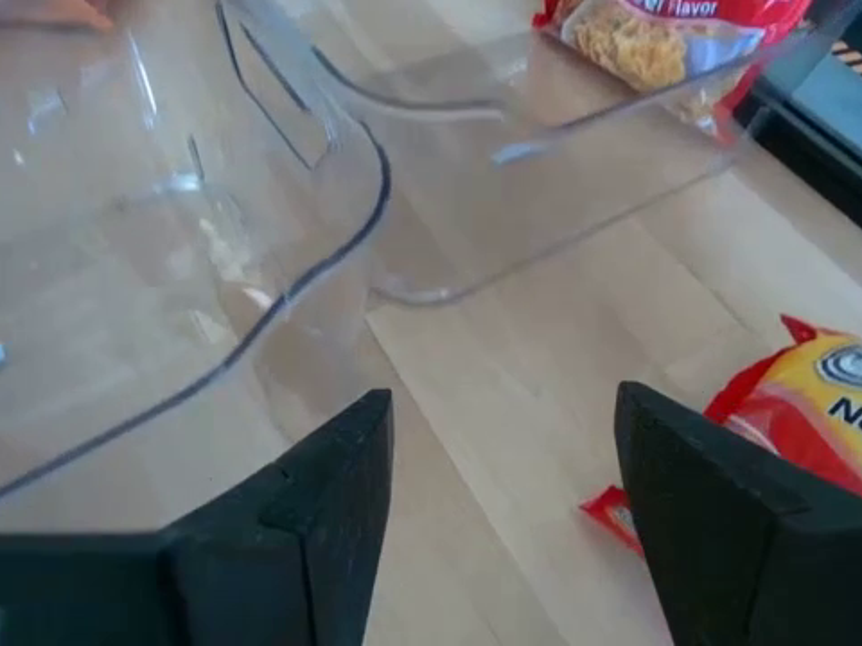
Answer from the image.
- measured fingertip distance to the packet @ [677, 27]: 0.269 m
